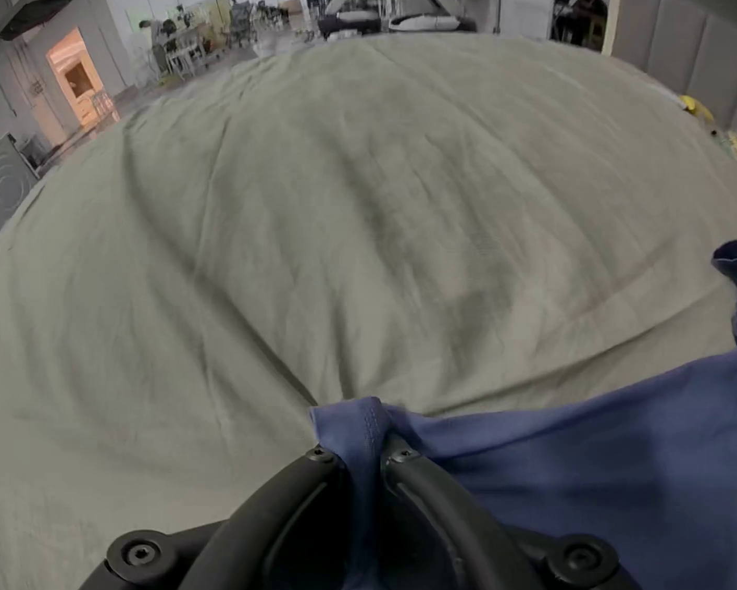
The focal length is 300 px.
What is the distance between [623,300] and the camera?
109mm

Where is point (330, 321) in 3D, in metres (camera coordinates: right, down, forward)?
(-0.015, 0.010, 0.115)

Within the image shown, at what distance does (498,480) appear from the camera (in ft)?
0.286

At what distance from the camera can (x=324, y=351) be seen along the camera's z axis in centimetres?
10.9

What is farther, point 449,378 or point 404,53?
point 404,53

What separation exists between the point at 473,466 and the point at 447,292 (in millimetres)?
69

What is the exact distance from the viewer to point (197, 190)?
0.182m

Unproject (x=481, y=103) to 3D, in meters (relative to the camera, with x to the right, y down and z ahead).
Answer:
(0.104, -0.177, 0.226)

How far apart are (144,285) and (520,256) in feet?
0.649

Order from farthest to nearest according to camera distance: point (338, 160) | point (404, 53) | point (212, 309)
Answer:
point (404, 53), point (338, 160), point (212, 309)

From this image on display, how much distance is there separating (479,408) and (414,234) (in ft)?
0.270

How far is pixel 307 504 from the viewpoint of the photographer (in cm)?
6.2

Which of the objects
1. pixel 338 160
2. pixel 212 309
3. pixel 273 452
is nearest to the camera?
pixel 273 452

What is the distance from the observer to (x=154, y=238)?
15.9 cm

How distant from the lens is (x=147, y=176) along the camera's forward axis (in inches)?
8.48

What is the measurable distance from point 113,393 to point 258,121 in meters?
0.253

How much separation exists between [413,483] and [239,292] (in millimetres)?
106

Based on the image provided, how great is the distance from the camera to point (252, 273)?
5.23 inches

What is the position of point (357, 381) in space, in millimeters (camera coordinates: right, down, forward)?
(-4, 30, 101)

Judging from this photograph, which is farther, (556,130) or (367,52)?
(367,52)

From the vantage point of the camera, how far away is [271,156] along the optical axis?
0.193m

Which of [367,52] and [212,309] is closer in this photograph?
[212,309]

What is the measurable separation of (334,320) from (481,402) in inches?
2.50
